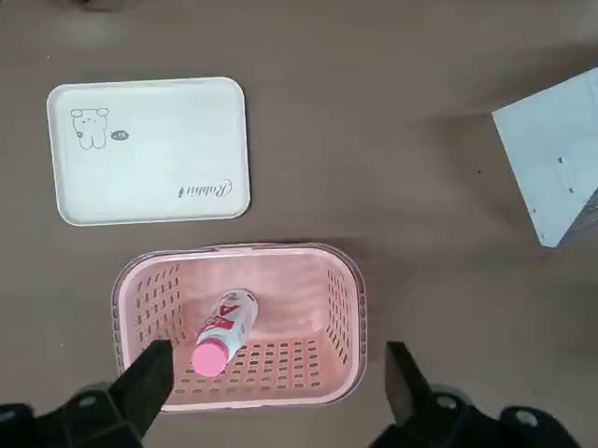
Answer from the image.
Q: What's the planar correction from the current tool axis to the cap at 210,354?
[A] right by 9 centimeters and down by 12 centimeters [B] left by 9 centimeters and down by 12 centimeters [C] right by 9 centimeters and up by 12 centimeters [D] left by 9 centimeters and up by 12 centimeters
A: B
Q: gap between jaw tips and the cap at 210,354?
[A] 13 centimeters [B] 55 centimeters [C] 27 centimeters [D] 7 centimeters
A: C
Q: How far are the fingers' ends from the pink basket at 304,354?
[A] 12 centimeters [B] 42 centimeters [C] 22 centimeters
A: B
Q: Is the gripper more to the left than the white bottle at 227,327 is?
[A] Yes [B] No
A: B
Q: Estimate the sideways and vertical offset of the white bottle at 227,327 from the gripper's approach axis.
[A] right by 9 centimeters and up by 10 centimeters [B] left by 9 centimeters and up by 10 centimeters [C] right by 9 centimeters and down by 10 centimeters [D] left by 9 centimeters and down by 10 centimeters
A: D
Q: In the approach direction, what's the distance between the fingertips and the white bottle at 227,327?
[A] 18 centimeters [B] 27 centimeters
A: B
